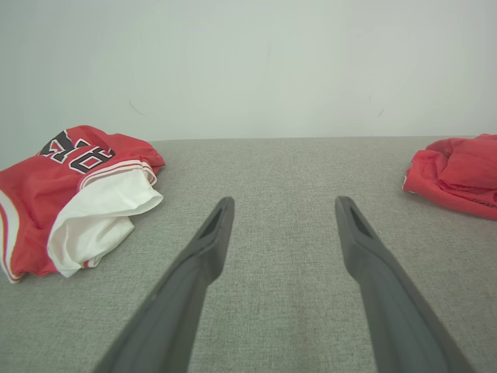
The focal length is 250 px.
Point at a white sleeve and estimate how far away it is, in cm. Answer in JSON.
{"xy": [91, 227], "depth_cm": 21.3}
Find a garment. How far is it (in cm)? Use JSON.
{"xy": [47, 196], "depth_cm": 23.8}
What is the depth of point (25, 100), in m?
0.554
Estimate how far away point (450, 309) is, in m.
0.181
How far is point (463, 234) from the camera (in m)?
0.233
